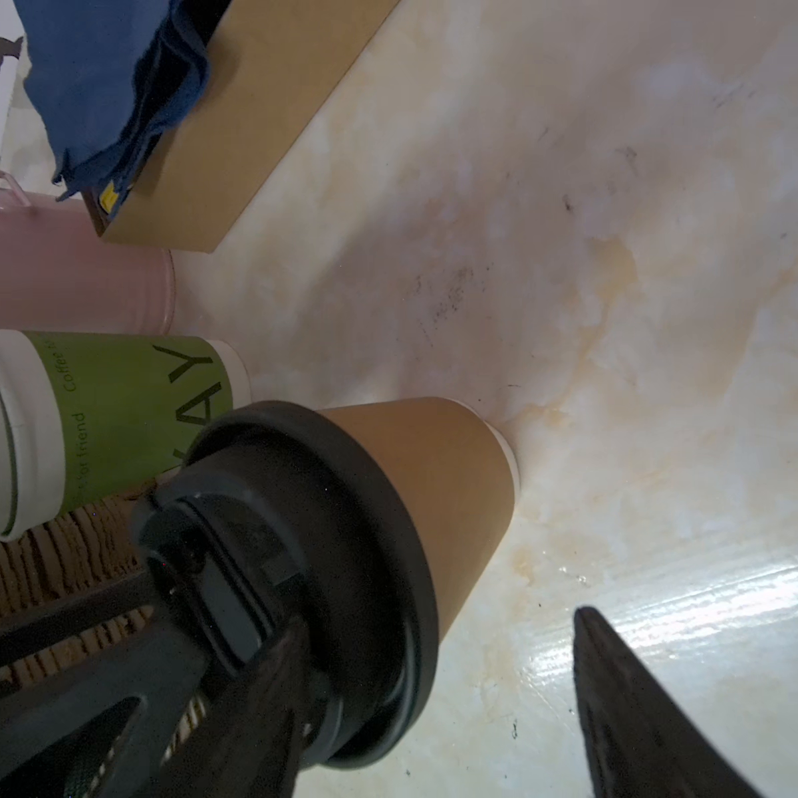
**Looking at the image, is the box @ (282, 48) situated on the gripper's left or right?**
left

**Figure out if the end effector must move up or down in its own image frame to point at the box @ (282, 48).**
up

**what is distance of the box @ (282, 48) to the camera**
approx. 17.5 cm

